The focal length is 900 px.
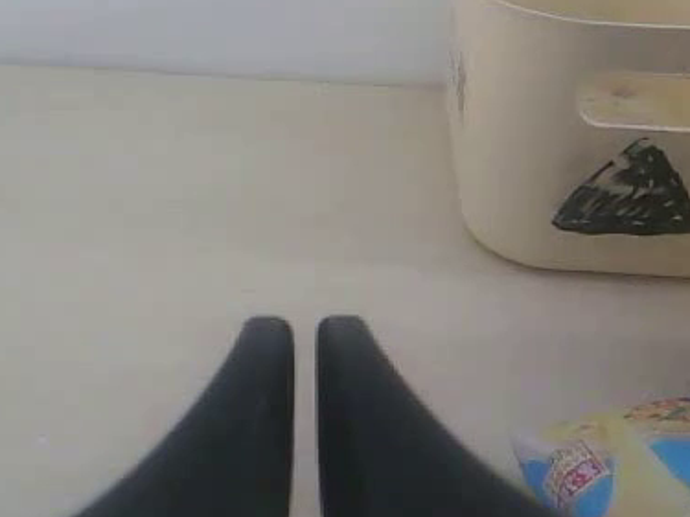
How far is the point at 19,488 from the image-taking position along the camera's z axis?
1.184ft

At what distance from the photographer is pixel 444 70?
0.682 meters

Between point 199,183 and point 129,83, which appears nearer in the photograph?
point 199,183

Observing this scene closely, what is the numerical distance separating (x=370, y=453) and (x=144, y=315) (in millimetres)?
384

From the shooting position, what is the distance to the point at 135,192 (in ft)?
1.795

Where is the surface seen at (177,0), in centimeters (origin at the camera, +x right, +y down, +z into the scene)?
(-12.4, -19.1, 65.6)

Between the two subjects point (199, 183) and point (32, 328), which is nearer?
point (32, 328)

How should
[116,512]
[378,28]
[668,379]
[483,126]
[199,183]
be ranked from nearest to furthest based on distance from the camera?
[116,512] → [668,379] → [483,126] → [199,183] → [378,28]

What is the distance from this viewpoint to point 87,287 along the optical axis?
466 millimetres

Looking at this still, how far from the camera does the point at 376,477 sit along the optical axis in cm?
7.6

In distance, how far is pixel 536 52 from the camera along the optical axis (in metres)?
0.419

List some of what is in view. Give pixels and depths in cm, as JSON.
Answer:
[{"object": "triangle bin", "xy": [646, 48], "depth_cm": 40.1}]

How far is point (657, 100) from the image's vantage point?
23.26 inches

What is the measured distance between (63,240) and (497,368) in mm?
245

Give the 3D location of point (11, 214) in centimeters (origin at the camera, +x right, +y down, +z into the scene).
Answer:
(-19.4, -2.6, 52.1)

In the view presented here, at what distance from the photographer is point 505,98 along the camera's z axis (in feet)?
1.467

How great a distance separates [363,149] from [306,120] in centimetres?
6.0

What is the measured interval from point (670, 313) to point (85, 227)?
31.8cm
